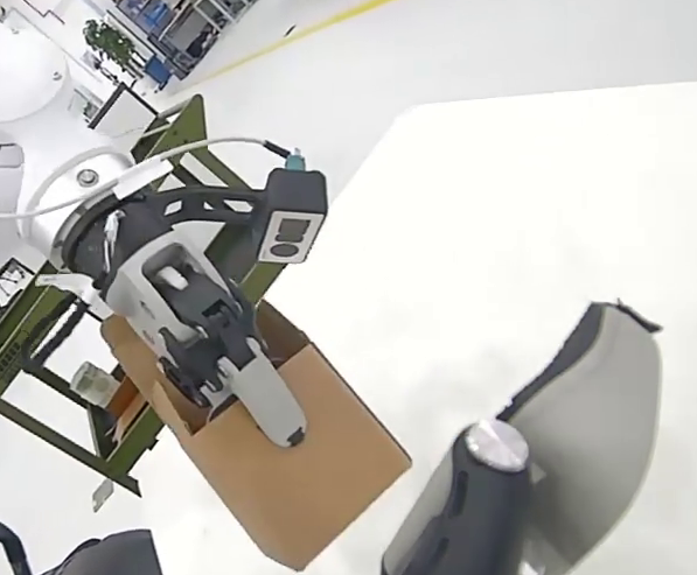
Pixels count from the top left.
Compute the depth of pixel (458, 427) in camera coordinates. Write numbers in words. Sixteen inches.
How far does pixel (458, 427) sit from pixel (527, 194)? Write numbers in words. Eight inches.
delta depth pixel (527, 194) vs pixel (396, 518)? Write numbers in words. Four inches.
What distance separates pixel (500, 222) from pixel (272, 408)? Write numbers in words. Twelve inches.
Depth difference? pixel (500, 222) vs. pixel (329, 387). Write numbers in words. Eight inches.
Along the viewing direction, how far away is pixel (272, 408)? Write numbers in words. Eleven inches.
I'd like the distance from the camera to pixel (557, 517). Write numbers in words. Three inches.
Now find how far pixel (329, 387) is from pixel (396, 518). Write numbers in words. Six inches.
